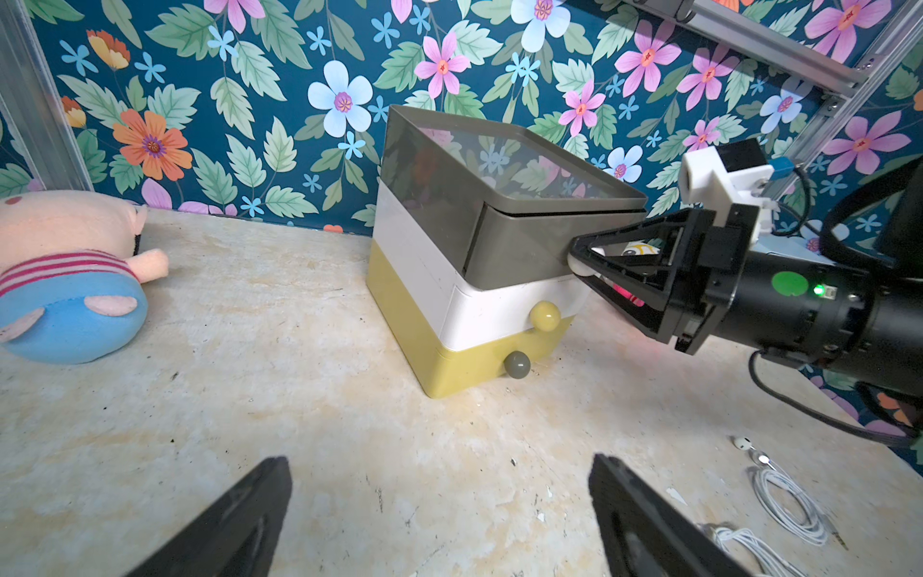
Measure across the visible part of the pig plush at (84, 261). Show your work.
Real size ≈ 15.4 cm
Edges: (84, 191), (84, 362)
Size in the image = 362 − 191 = 171 px
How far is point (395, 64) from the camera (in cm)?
44.5
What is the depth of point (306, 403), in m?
0.303
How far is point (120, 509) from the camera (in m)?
0.216
